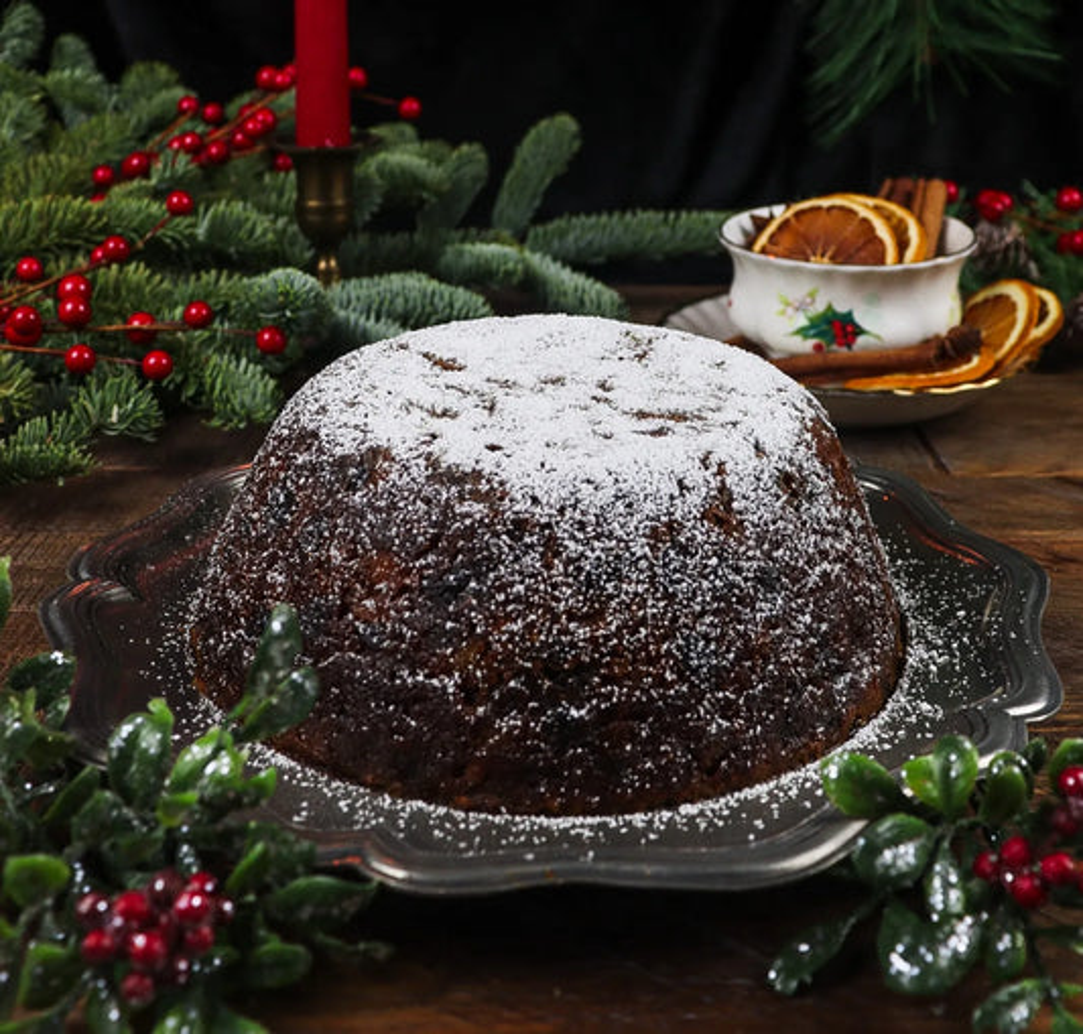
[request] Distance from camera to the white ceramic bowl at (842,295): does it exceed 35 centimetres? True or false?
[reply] true
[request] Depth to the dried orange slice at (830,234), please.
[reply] About 88.0 centimetres from the camera.
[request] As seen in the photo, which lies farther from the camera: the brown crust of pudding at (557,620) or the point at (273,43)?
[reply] The point at (273,43), I'd say.
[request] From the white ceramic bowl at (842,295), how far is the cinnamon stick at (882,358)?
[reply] Looks like 2.8 centimetres.
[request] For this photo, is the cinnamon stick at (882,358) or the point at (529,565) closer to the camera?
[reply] That would be the point at (529,565).
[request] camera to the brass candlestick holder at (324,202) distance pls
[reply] I'd say 87.4 centimetres.
